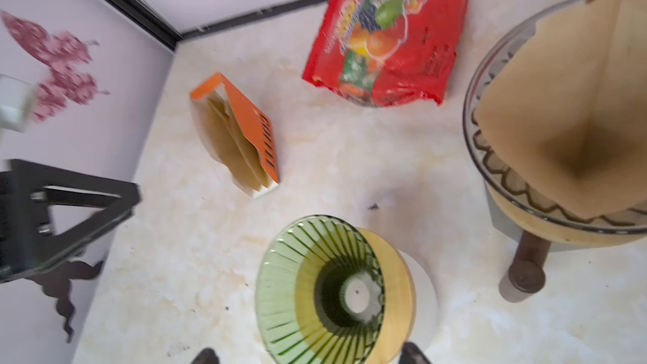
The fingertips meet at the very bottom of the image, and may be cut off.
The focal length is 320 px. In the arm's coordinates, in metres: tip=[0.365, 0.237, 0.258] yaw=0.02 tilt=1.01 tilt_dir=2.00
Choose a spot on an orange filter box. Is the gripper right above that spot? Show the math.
Orange filter box: pixel (233, 126)
Spot straight below the gripper: (448, 342)
Error right in the picture: about -0.199 m
Error up in the picture: about 0.232 m
Picture right, in the arm's axes = (cos(yaw), sin(yaw)) = (cos(0.02), sin(0.02)) = (1.000, 0.020)
Picture up, in the arm's axes = (-sin(yaw), cos(yaw)) = (-0.020, 1.000)
Move = error right * picture right + error up * picture up = -0.199 * (1.000, 0.020) + 0.232 * (-0.020, 1.000) = (-0.204, 0.228) m
Target = tip + move = (0.365, 0.237) + (-0.204, 0.228) = (0.161, 0.465) m
Length of the move = sqrt((-0.204)^2 + 0.228^2) = 0.306 m
Lined up (within 0.02 m)? 0.306 >= 0.02, so no
